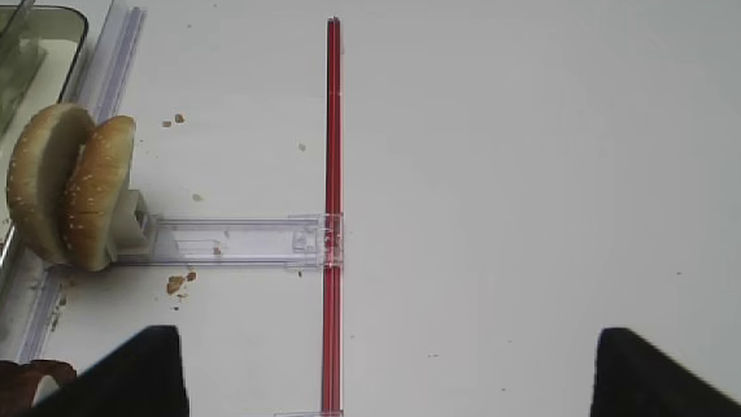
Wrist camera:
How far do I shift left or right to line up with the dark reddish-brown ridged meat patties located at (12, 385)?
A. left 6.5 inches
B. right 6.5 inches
A.
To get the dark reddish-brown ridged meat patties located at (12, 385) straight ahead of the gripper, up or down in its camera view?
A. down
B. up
A.
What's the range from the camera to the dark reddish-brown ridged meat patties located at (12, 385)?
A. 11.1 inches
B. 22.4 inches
A.
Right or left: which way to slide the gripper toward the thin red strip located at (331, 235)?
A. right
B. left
B.
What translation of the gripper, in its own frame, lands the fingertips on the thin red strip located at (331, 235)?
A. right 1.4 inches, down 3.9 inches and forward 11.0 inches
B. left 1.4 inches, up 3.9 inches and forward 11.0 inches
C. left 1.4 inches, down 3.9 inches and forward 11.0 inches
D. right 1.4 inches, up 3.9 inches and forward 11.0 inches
C.
